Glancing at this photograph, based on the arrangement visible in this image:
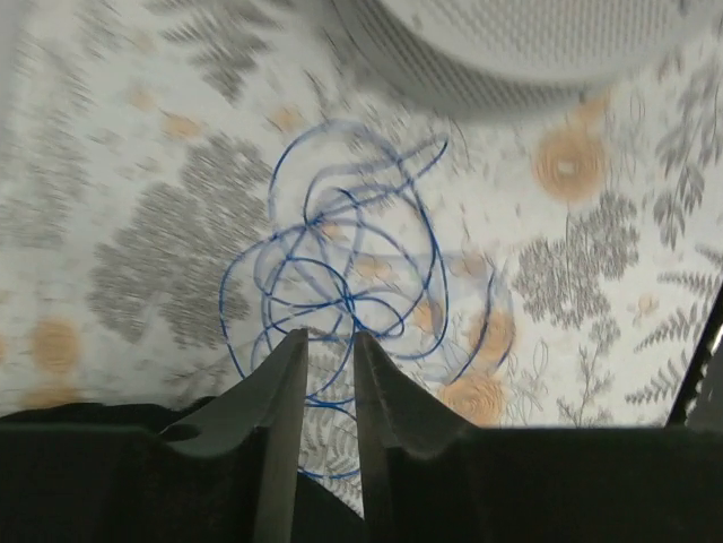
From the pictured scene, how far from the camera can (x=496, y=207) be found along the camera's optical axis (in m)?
0.28

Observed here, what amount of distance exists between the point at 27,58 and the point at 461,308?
0.922 ft

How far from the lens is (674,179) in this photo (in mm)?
285

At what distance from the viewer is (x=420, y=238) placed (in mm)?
277

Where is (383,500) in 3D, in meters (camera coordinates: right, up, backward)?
(0.004, -0.038, -0.081)

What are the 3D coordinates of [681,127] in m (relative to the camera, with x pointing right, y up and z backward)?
(0.182, 0.082, -0.284)

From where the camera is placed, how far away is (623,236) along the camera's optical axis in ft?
0.93

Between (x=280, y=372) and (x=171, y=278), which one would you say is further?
(x=171, y=278)

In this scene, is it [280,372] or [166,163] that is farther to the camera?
[166,163]

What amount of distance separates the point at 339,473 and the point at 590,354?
0.16 m

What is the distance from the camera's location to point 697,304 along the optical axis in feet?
0.95

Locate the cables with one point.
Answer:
[354,272]

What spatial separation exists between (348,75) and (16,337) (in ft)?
0.79

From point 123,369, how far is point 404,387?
0.23m

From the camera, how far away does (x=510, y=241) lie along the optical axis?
0.921ft

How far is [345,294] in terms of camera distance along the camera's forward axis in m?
0.28

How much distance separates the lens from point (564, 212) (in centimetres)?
28.2

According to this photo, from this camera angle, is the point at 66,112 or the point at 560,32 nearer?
the point at 560,32
